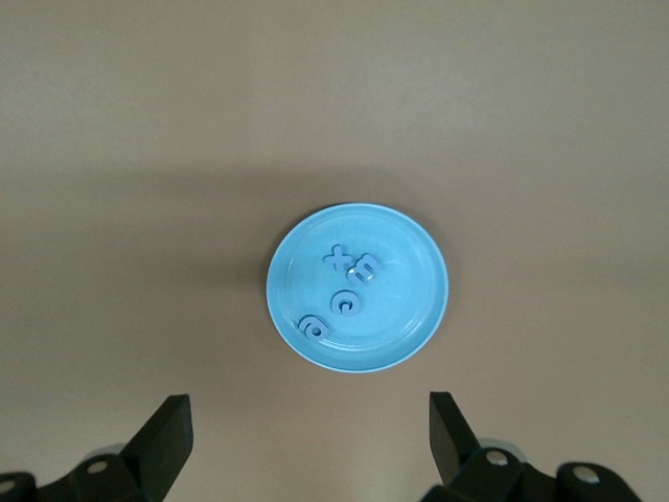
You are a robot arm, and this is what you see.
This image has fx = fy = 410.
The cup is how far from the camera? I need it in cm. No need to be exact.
not in view
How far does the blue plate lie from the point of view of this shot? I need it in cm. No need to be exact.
46 centimetres
